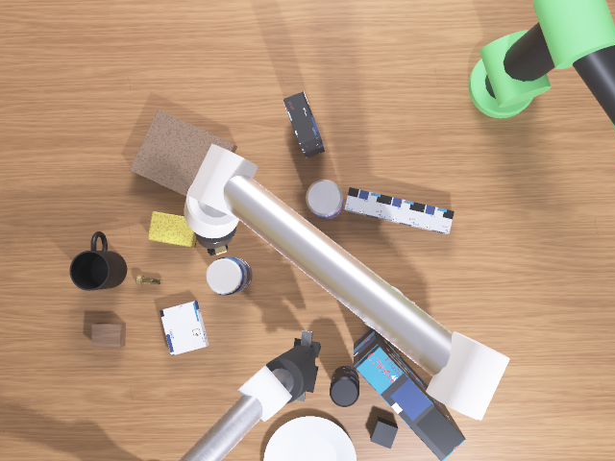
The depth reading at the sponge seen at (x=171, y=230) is 1.34 metres.
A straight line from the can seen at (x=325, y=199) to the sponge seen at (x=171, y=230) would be 0.31 metres long.
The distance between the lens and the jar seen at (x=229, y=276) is 1.24 metres.
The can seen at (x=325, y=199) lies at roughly 1.24 metres from the camera.
